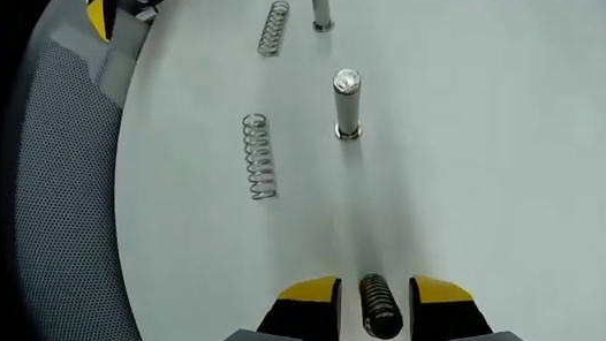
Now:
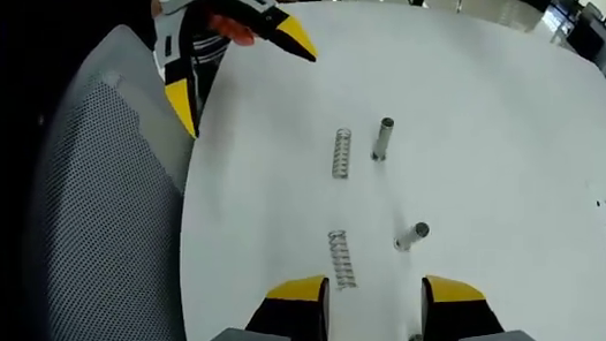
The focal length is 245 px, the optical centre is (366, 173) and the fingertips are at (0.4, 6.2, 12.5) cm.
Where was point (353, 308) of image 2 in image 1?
[273, 222]
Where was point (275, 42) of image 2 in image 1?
out of view
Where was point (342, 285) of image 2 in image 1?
[257, 196]
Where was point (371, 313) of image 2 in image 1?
[299, 226]
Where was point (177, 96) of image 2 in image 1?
[96, 10]
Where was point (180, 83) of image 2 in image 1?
out of view
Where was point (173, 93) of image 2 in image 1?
[93, 11]
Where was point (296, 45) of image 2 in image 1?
out of view
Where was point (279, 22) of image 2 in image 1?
out of view
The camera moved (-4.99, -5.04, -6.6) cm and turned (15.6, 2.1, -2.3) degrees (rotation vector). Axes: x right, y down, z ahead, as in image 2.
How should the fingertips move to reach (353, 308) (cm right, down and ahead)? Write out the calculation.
In image 1: (273, 222)
Lens distortion: large, but it mostly cancels out here
Corrected for the turn = (273, 222) rotated by (-15.6, -2.1, 2.3) degrees = (249, 294)
Disparity in x = 249 - 353 = -104 px
Pixels from centre = 249 - 366 = -117 px
Depth = (focal length × move right - pixels from centre × move ahead) / disparity = (245 × (-4.99) - (-117) × (-6.6)) / (-104) = (-1222.55 - 772.2) / (-104) = -1994.75 / (-104) = 19.2 cm
Right of the camera ≈ -1.2 cm
Down from the camera ≈ 11.9 cm
From the fingertips = (right, down, depth) - fingertips = (-1.2, 11.9, 19.2) - (0.4, 6.2, 12.5) = (-1.6, 5.7, 6.7) cm
Would closing now pinch that exact spot? no
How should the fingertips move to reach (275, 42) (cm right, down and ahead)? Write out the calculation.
In image 1: out of view, so can't triangulate
Depth by eye ≈ 18.2 cm
Right of the camera ≈ -8.0 cm
Down from the camera ≈ -11.6 cm
From the fingertips = (right, down, depth) - fingertips = (-8.0, -11.6, 18.2) - (0.4, 6.2, 12.5) = (-8.4, -17.8, 5.7) cm
Would closing now pinch that exact spot? no
